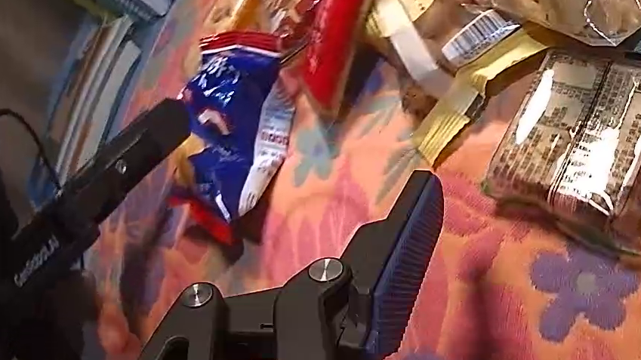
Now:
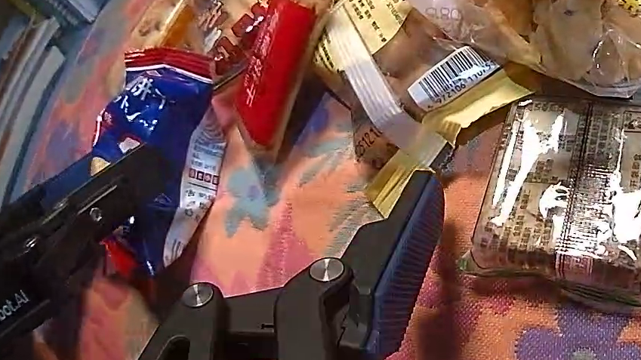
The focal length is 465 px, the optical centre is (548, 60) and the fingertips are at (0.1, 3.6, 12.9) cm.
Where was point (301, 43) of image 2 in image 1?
[353, 17]
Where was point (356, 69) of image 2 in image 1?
[400, 35]
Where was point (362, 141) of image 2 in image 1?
[407, 95]
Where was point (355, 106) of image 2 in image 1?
[400, 67]
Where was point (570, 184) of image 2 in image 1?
[576, 129]
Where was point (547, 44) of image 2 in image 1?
[550, 4]
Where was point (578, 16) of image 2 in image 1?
out of view
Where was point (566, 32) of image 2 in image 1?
out of view
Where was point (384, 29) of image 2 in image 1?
out of view
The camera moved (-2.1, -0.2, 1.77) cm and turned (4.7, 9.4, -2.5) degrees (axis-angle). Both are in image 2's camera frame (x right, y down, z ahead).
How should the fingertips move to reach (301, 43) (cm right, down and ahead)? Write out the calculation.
Match in image 1: (353, 17)
Lens distortion: too large to triangulate
Depth by eye ≈ 14.3 cm
Right of the camera ≈ -8.5 cm
Down from the camera ≈ -0.6 cm
Offset = (right, down, depth) − fingertips = (-8.5, -0.6, 14.3) − (0.1, 3.6, 12.9) = (-8.6, -4.2, 1.4) cm
Is that point where the fingertips would close? no
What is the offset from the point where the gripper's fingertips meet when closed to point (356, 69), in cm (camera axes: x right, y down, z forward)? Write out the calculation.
Match in image 1: (400, 35)
Lens distortion: too large to triangulate
Depth by eye ≈ 13.4 cm
Right of the camera ≈ -5.9 cm
Down from the camera ≈ 0.3 cm
Offset = (right, down, depth) − fingertips = (-5.9, 0.3, 13.4) − (0.1, 3.6, 12.9) = (-6.0, -3.3, 0.5) cm
Is that point where the fingertips would close? no
